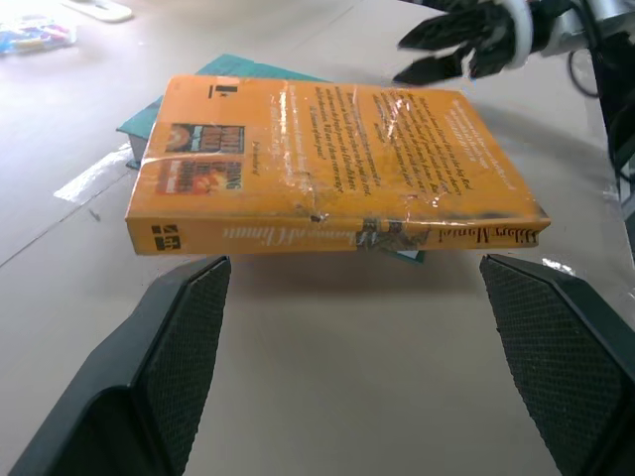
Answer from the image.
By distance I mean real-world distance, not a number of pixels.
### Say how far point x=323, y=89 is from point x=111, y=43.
around 29.8 centimetres

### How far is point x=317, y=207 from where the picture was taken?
around 21.0 centimetres

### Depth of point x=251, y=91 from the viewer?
around 28.4 centimetres

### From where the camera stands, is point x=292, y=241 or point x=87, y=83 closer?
point x=292, y=241

